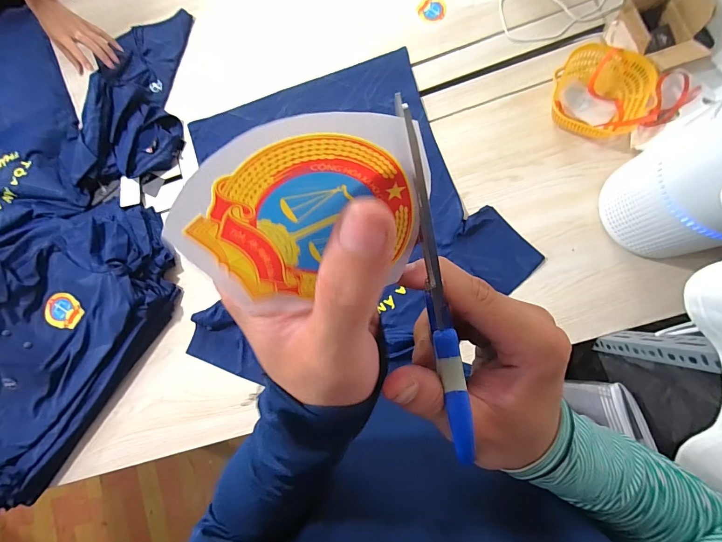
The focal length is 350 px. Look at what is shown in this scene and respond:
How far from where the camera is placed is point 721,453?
1.191ft

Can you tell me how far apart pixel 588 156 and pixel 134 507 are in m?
2.099

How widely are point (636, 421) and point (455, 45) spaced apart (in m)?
0.841

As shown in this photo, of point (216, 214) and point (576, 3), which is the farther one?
point (576, 3)

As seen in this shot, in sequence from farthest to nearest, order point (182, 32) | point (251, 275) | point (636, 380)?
point (182, 32) → point (636, 380) → point (251, 275)

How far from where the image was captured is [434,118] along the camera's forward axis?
0.758 m

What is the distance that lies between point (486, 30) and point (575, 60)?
204mm

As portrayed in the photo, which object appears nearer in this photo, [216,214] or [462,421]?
[216,214]

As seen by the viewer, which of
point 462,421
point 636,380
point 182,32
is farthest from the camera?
point 182,32

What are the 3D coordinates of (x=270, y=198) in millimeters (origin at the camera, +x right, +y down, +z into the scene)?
(-26, -21, 101)

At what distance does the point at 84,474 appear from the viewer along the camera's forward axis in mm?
760

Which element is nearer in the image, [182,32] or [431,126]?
[431,126]

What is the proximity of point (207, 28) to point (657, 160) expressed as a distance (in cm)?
98.0

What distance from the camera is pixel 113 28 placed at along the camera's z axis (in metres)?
0.842

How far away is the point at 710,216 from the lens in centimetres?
46.9

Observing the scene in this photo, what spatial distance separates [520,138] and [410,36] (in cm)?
33.9

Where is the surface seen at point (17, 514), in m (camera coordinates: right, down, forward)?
(-1.501, 1.064, 1.519)

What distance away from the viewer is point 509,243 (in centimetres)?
69.7

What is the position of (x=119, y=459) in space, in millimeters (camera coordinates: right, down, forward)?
(-529, 413, 761)

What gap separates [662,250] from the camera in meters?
0.620

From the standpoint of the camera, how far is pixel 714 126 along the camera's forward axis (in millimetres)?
437

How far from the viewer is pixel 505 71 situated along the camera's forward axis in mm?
742

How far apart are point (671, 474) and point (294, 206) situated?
1.132 ft
